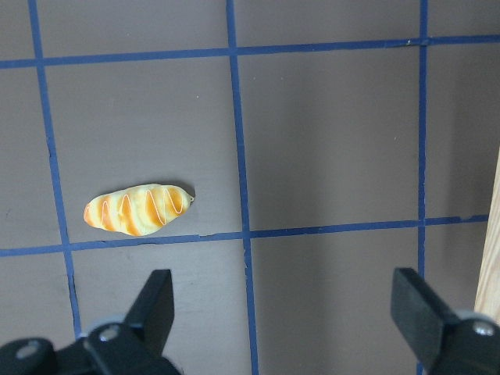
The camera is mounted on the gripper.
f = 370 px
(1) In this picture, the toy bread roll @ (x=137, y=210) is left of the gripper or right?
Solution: Left
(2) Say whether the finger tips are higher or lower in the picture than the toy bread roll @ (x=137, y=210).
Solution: Lower
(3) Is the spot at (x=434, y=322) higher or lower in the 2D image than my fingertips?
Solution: Lower
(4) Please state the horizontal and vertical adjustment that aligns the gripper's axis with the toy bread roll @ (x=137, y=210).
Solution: Left by 162 mm and down by 50 mm
